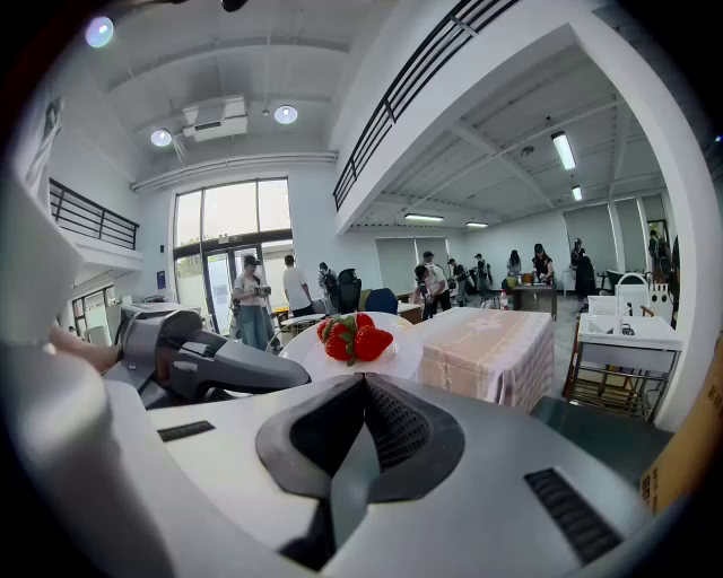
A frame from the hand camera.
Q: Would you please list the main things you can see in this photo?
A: I can see red strawberries on a white plate, a gripper with black jaws, a table with a patterned cloth, several people, and a white sink-like unit on the right.
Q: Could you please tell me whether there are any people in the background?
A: Yes, several people are standing in the background.
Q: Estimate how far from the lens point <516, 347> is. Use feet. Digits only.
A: 1.6
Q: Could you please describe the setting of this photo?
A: It is a bright, spacious indoor room with white walls, a high ceiling, tall windows and a railed upper level.
